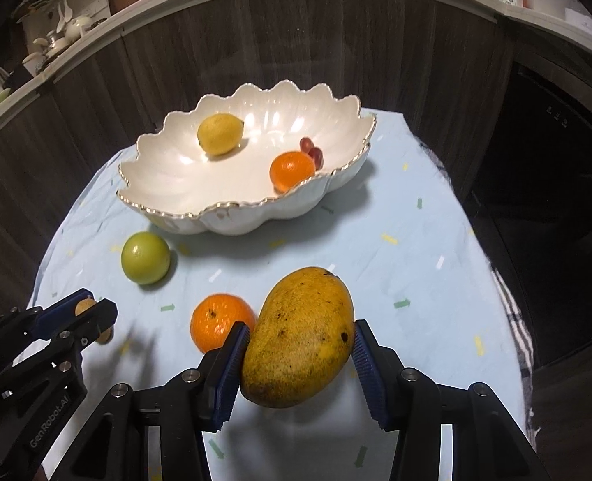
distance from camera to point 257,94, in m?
0.336 meters
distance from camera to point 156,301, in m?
0.198 meters
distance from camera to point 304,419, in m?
0.132 meters
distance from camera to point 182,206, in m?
0.258 meters
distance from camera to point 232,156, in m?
0.313 meters
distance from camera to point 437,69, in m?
0.452 meters
